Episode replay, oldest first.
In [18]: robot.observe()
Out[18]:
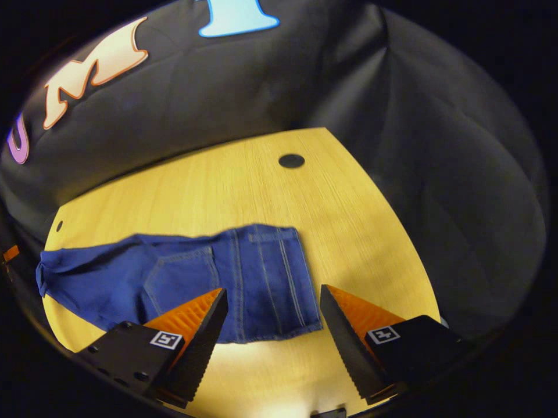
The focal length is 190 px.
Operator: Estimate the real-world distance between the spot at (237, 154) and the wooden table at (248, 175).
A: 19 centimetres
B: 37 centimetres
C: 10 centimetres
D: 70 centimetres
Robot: C: 10 centimetres
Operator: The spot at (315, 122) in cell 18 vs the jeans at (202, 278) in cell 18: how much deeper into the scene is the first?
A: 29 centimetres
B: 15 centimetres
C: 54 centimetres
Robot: A: 29 centimetres
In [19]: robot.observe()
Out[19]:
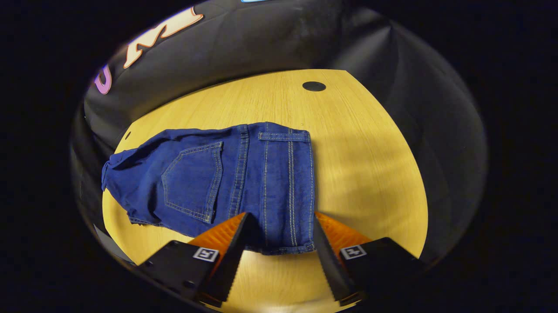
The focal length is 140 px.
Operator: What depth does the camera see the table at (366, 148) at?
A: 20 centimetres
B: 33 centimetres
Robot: A: 20 centimetres
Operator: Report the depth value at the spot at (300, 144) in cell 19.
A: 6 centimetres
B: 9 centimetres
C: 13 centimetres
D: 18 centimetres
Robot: D: 18 centimetres
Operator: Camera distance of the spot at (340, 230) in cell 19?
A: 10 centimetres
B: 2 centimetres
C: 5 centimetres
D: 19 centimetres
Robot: A: 10 centimetres
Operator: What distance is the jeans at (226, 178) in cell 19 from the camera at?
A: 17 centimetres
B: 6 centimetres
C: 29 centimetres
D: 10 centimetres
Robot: A: 17 centimetres
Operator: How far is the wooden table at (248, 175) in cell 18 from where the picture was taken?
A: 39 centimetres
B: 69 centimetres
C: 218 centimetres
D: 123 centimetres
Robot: A: 39 centimetres
